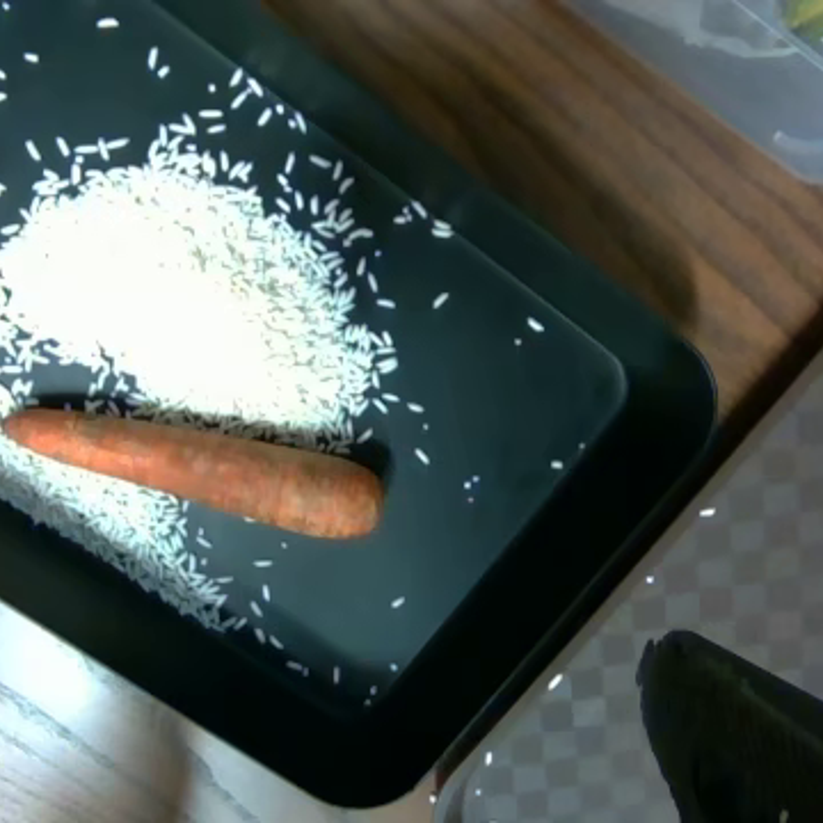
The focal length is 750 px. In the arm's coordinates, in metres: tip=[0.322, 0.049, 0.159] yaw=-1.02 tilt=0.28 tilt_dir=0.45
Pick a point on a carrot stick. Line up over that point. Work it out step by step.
Carrot stick: at (305, 492)
Going straight down, the gripper lands at: (287, 425)
Error right in the picture ≈ 0.007 m
Error up in the picture ≈ -0.018 m
Picture right, in the arm's axes = (cos(yaw), sin(yaw)) = (cos(-1.02), sin(-1.02)) = (0.523, -0.852)
Picture up, in the arm's axes = (-sin(yaw), cos(yaw)) = (0.852, 0.523)
Move = error right × picture right + error up × picture up = 0.007 × (0.523, -0.852) + (-0.018) × (0.852, 0.523) = (-0.012, -0.015) m
New position = tip + move = (0.322, 0.049) + (-0.012, -0.015) = (0.310, 0.034) m
Length of the move = √((-0.012)² + (-0.015)²) = 0.019 m
Lined up to begin with (within 0.02 m)? 0.019 < 0.02, so yes
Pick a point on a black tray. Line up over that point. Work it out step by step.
Black tray: at (604, 387)
Going straight down, the gripper lands at: (287, 425)
Error right in the picture ≈ 0.111 m
Error up in the picture ≈ 0.014 m
Picture right, in the arm's axes = (cos(yaw), sin(yaw)) = (cos(-1.02), sin(-1.02)) = (0.523, -0.852)
Picture up, in the arm's axes = (-sin(yaw), cos(yaw)) = (0.852, 0.523)
Move = error right × picture right + error up × picture up = 0.111 × (0.523, -0.852) + 0.014 × (0.852, 0.523) = (0.070, -0.087) m
New position = tip + move = (0.322, 0.049) + (0.070, -0.087) = (0.392, -0.038) m
Length of the move = √(0.070² + (-0.087)²) = 0.112 m
Lined up to begin with (within 0.02 m)? 0.112 ≥ 0.02, so no
